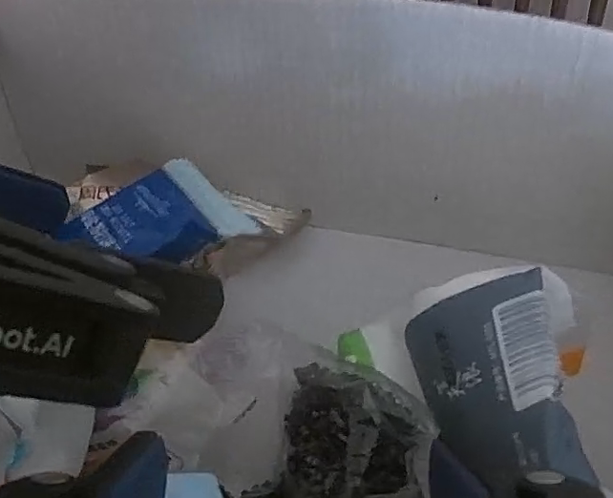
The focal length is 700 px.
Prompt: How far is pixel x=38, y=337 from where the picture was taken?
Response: ~10.3 cm

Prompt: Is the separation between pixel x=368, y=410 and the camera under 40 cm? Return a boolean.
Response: True

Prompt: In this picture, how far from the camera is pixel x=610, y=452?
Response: ~22.5 cm

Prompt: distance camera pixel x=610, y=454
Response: ~22.5 cm

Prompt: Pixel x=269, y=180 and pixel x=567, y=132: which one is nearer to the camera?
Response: Pixel x=567, y=132

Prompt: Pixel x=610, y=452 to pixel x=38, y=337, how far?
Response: ~19.9 cm

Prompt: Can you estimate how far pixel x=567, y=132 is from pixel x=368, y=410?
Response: ~11.7 cm

